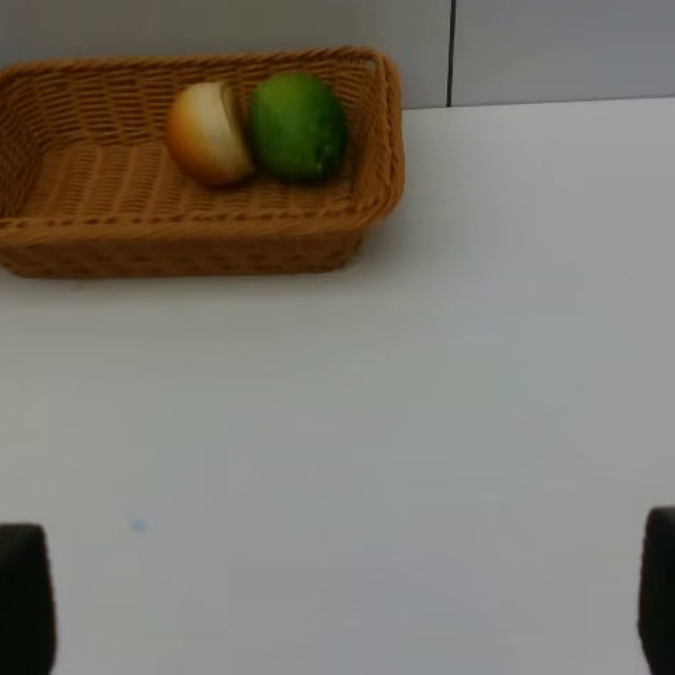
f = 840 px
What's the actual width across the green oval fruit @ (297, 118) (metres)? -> 0.063 metres
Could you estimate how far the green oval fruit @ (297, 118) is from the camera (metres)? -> 0.547 metres
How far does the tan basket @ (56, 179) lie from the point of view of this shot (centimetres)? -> 60.9 centimetres
